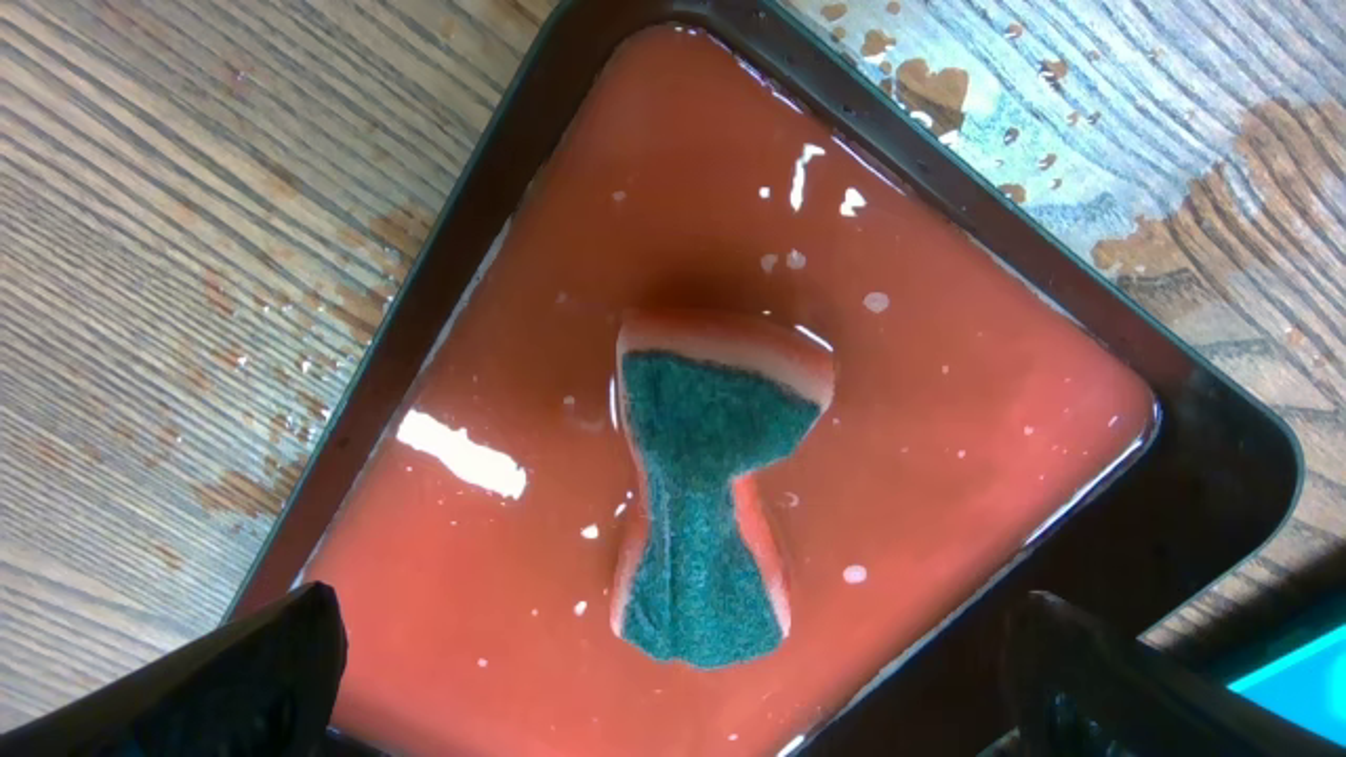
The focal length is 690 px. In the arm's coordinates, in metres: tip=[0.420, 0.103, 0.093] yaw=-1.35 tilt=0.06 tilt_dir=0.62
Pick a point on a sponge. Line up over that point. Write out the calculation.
Sponge: at (726, 377)
Spot straight below the gripper: (678, 413)
Gap right in the picture ~ 0.011 m
Gap up in the picture ~ 0.010 m
Picture right, in the arm's axes = (cos(yaw), sin(yaw)) = (cos(-1.35), sin(-1.35)) = (0.219, -0.976)
Picture up, in the arm's axes = (-sin(yaw), cos(yaw)) = (0.976, 0.219)
Move = gap right * picture right + gap up * picture up = 0.011 * (0.219, -0.976) + 0.010 * (0.976, 0.219) = (0.012, -0.009) m
Goal = tip + move = (0.420, 0.103) + (0.012, -0.009) = (0.432, 0.094) m
Distance to move = sqrt(0.012**2 + (-0.009)**2) = 0.015 m
Already lined up (within 0.02 m)? 0.015 < 0.02, so yes
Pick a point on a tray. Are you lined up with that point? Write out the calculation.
Tray: at (1174, 522)
Spot straight below the gripper: (678, 413)
Gap right in the picture ~ 0.125 m
Gap up in the picture ~ -0.028 m
Picture right, in the arm's axes = (cos(yaw), sin(yaw)) = (cos(-1.35), sin(-1.35)) = (0.219, -0.976)
Picture up, in the arm's axes = (-sin(yaw), cos(yaw)) = (0.976, 0.219)
Move = gap right * picture right + gap up * picture up = 0.125 * (0.219, -0.976) + (-0.028) * (0.976, 0.219) = (0.000, -0.128) m
Goal = tip + move = (0.420, 0.103) + (0.000, -0.128) = (0.420, -0.025) m
Distance to move = sqrt(0.000**2 + (-0.128)**2) = 0.128 m
Lined up (within 0.02 m)? 0.128 >= 0.02, so no
